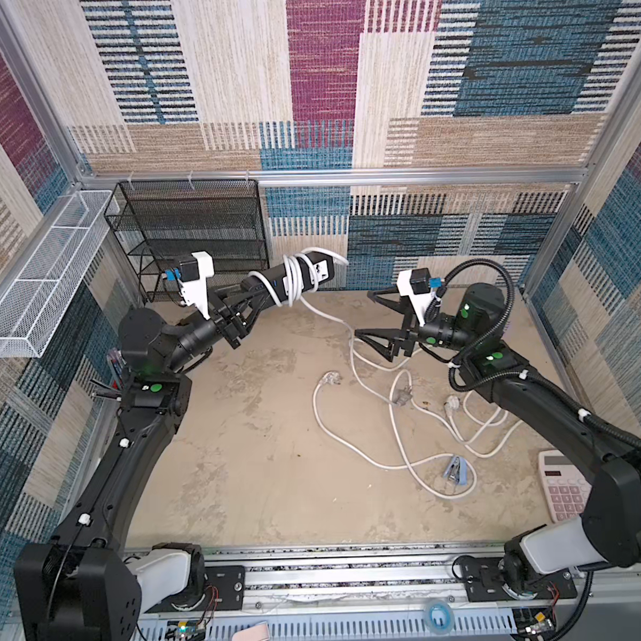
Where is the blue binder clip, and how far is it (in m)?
(457, 470), 0.865 m
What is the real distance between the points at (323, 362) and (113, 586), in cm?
74.0
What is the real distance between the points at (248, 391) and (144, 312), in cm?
52.3
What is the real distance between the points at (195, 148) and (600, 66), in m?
0.848
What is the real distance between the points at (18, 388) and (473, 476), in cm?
92.9
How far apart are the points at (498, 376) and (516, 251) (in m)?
0.720
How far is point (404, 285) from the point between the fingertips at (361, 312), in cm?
11.3
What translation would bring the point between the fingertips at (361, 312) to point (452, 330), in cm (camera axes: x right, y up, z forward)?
14.6, -3.3, -4.5
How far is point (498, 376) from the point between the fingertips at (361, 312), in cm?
24.5
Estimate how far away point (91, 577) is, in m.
0.381
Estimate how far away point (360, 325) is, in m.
1.156
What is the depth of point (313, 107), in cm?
84.9
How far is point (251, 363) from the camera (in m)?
1.074
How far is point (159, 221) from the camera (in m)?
1.067
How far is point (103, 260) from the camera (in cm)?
108.4
